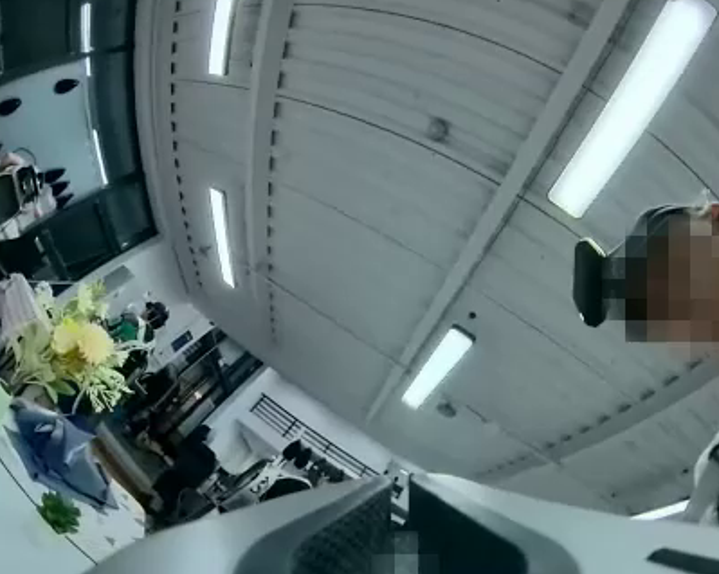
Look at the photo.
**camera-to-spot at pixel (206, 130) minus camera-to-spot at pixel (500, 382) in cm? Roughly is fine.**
52 centimetres

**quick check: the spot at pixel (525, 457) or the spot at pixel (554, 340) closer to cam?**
the spot at pixel (554, 340)

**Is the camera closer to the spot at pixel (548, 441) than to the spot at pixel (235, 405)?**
yes

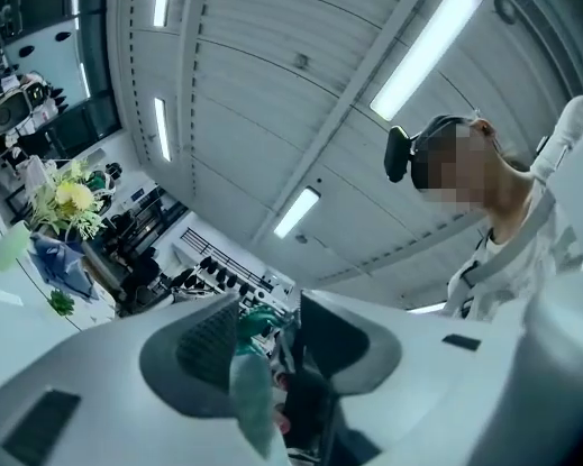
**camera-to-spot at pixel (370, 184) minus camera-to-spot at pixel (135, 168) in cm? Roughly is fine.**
-125 centimetres

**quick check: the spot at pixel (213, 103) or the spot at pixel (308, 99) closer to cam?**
the spot at pixel (308, 99)

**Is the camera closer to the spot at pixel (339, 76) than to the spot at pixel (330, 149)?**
yes

